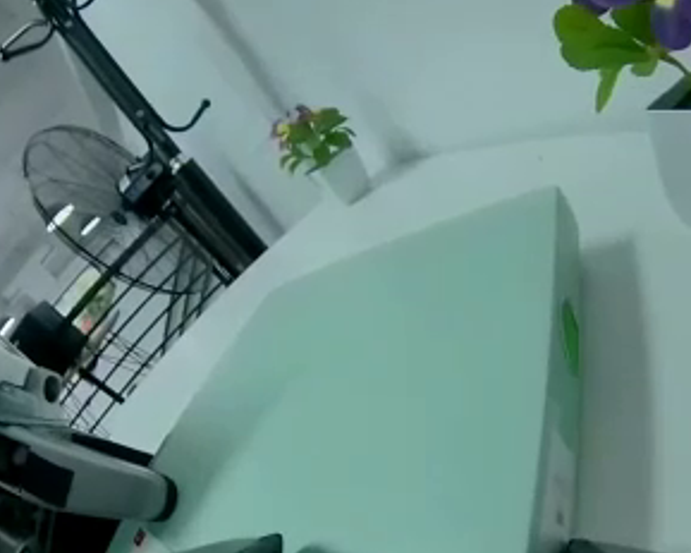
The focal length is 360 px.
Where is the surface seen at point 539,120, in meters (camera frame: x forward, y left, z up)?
(0.337, -0.189, 0.170)

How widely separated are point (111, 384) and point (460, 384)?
12.347ft

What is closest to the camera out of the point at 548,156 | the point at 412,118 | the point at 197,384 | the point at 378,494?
the point at 378,494

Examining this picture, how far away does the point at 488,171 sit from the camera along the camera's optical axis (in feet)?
1.149

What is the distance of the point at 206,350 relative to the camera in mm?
468

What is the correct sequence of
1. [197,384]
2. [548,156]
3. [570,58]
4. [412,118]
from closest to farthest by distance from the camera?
[570,58], [548,156], [197,384], [412,118]

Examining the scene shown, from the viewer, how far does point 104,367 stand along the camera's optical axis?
3.034m

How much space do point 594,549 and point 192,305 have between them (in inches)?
155.39

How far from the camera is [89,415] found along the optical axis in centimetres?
288.8

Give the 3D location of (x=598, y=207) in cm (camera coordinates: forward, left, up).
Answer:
(20.2, -16.0, 5.3)

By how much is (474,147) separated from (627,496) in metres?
0.430

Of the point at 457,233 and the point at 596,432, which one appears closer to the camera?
the point at 596,432

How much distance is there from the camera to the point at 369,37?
1.480 feet

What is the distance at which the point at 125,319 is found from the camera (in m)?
3.168

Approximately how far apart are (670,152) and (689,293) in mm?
67

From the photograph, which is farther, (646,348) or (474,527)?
(646,348)

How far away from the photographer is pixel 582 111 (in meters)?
0.291

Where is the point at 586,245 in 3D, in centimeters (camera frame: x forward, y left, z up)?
(18.1, -13.6, 2.4)

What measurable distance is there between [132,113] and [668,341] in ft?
2.886

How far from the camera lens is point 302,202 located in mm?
1032

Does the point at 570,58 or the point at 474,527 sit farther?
the point at 570,58

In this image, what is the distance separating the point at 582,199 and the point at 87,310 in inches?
137.87

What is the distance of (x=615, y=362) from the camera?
11.7 cm
